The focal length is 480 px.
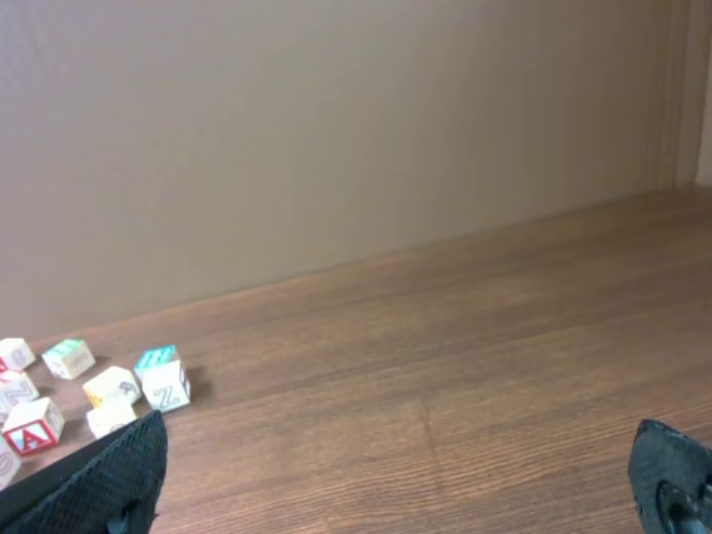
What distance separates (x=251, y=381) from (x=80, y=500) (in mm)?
387

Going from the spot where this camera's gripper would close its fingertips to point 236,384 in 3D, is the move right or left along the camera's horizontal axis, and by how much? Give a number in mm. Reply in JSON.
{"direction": "left", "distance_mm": 116}

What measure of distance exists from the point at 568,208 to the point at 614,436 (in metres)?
0.430

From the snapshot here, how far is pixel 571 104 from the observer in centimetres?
60.7

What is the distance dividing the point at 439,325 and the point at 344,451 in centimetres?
16.7

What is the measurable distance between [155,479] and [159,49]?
53.9 centimetres

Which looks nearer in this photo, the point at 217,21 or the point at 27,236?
the point at 217,21

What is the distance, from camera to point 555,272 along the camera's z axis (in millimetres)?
512

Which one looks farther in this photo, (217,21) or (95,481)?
(217,21)

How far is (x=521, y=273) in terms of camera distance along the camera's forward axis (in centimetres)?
52.4

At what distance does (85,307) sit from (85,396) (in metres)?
0.177

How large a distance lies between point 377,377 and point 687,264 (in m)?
0.342

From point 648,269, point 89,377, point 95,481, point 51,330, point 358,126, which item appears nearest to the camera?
point 95,481

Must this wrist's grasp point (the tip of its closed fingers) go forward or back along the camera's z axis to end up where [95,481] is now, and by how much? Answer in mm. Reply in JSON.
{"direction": "back", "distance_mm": 18}

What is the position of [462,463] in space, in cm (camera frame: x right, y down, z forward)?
(7.1, 13.0, 31.2)

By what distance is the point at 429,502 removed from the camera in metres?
0.292

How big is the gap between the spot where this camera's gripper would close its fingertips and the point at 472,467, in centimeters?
24.3

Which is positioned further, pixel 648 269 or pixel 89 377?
pixel 89 377

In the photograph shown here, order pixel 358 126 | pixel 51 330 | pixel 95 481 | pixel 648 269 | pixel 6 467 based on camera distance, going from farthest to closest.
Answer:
pixel 51 330, pixel 358 126, pixel 648 269, pixel 6 467, pixel 95 481

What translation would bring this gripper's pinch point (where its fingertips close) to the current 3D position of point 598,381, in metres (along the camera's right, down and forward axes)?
(0.176, 0.053, 0.256)

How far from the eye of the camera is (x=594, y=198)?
2.164 ft

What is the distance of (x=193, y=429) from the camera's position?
408 millimetres

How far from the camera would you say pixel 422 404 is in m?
0.372

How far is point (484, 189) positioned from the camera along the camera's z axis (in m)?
0.634

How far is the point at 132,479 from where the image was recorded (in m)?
0.087

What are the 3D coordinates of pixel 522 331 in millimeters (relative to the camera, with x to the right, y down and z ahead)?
(153, 59, 427)

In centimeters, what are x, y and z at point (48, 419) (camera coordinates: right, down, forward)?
(-25.9, 12.9, 43.0)
